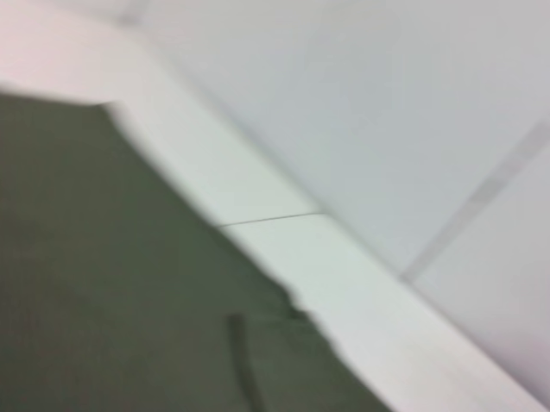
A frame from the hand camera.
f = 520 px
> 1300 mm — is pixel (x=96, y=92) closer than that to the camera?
yes
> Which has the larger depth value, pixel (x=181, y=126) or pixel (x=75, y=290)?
pixel (x=181, y=126)
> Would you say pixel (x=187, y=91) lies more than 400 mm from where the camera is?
yes
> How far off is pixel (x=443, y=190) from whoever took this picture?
roughly 786 mm
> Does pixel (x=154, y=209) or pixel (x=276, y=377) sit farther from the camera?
pixel (x=154, y=209)
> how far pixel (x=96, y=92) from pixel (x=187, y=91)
roughly 250 mm
